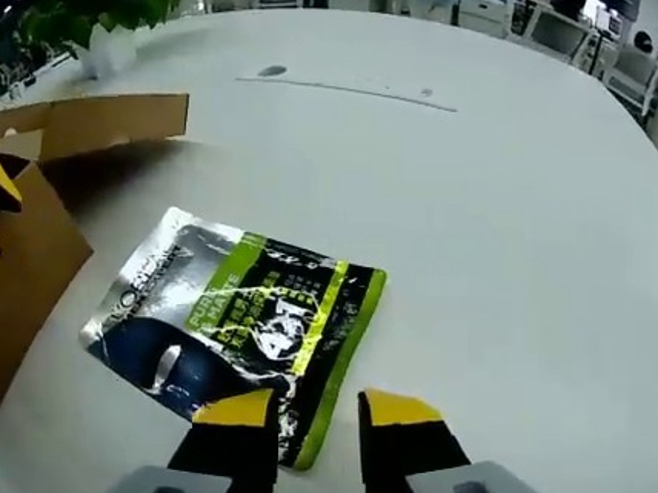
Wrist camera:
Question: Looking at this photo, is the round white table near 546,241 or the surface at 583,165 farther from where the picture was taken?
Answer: the surface at 583,165

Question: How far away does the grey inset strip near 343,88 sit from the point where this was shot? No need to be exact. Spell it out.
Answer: thirty-six centimetres

